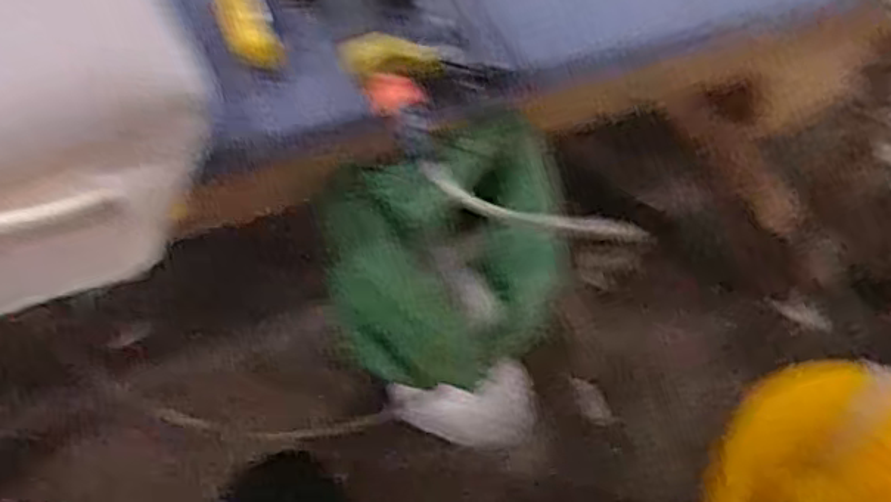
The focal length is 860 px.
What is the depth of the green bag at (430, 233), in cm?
82.1
